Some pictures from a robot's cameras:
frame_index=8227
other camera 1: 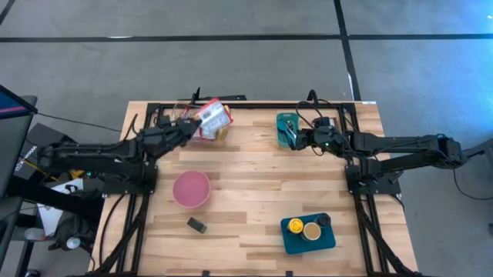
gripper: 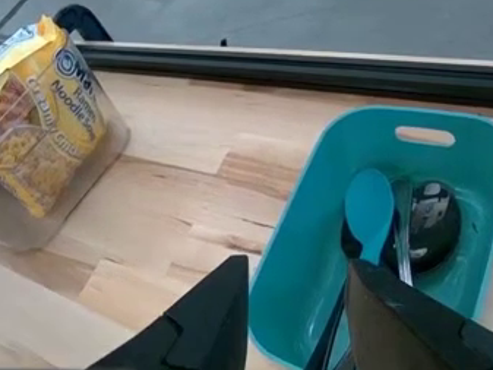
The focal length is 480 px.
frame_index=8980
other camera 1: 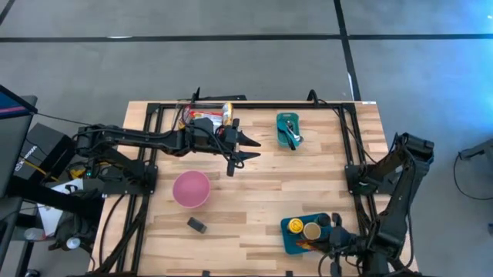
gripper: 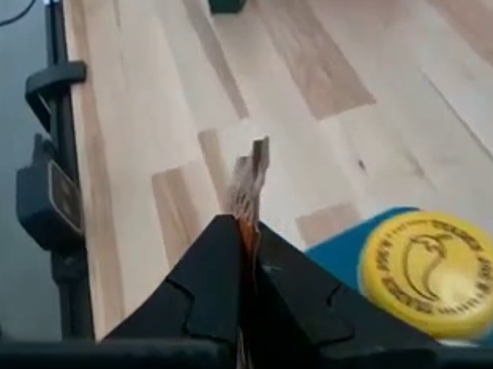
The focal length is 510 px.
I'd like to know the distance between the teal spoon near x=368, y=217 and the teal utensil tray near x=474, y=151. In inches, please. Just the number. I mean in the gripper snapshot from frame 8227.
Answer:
2.7
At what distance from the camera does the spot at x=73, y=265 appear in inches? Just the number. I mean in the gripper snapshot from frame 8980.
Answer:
13.5
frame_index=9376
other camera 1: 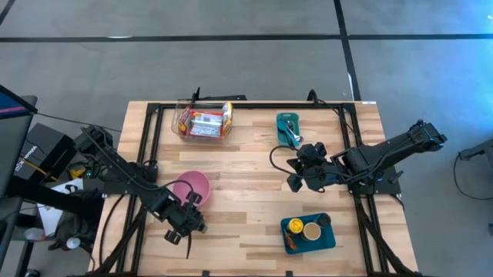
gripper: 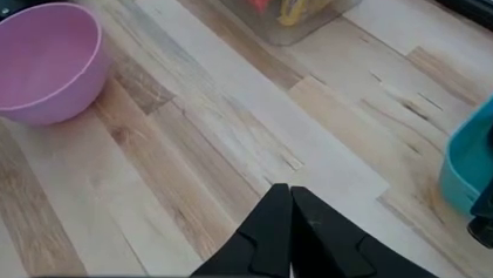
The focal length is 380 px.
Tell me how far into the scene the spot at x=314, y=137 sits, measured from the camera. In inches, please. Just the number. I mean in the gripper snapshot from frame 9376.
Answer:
15.2
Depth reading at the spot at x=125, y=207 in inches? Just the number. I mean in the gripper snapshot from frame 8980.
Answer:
14.5
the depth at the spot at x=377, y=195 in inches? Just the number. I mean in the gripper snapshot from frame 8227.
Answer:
11.2
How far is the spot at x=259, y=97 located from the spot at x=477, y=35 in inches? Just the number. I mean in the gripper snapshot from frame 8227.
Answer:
53.3
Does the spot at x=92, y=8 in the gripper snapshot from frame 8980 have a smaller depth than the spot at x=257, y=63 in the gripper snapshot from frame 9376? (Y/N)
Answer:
N
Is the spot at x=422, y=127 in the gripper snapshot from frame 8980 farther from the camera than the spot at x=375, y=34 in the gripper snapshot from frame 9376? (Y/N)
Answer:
N
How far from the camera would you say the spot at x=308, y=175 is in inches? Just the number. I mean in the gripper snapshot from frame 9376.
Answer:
14.4
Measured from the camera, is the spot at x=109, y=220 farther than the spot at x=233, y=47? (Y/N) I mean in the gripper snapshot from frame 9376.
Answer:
N
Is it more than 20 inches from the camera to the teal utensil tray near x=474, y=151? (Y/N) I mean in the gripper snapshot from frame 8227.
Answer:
N
